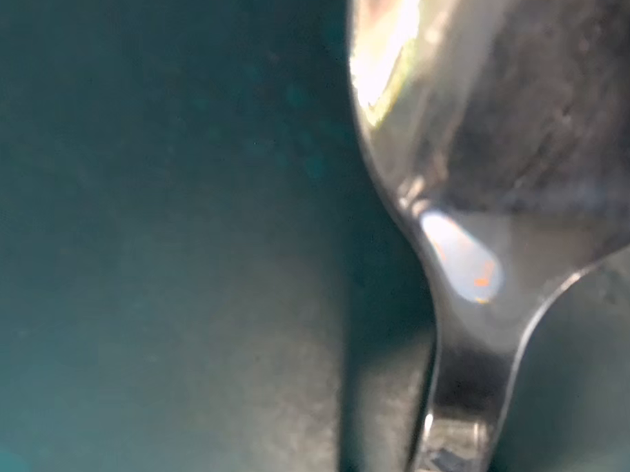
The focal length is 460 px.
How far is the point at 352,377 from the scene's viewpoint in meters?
0.08

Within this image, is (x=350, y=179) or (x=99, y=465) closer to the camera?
(x=350, y=179)

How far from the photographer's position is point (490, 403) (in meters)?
0.07

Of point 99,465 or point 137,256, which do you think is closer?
point 137,256

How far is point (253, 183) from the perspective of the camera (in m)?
0.07

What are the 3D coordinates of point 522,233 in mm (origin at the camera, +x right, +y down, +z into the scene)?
(28, 0, 58)

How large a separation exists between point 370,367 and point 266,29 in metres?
0.05

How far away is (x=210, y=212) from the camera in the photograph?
0.07 metres

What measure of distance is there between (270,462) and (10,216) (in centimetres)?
5.6

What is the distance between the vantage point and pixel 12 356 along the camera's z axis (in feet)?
0.29

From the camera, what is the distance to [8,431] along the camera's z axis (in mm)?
98

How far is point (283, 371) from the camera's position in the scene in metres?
0.08

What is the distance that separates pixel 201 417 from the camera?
88 millimetres

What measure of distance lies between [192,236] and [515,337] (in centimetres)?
4.9

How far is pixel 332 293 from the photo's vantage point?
7.1cm

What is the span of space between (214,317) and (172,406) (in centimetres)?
2.2

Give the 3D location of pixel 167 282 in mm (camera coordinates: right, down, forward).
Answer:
(-22, 7, 76)

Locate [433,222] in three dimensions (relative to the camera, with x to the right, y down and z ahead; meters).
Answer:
(0.016, -0.002, 0.060)

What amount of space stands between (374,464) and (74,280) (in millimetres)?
58

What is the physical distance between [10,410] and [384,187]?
0.268 ft
